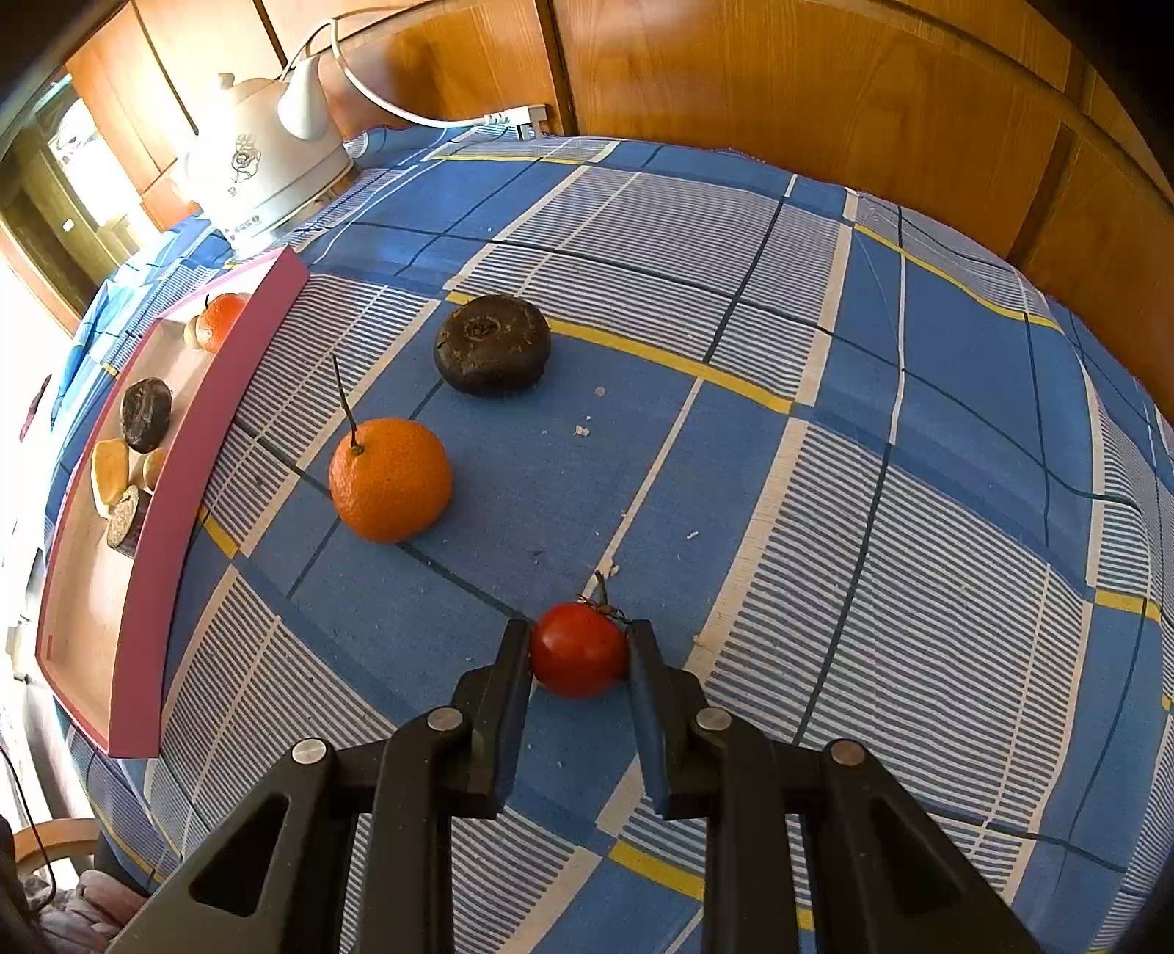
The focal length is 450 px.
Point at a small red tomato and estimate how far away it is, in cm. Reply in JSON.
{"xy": [577, 643], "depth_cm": 10.8}
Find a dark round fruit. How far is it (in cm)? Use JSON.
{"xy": [495, 343], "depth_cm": 15.2}
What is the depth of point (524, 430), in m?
0.16
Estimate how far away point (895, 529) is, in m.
0.13
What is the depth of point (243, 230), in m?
0.26
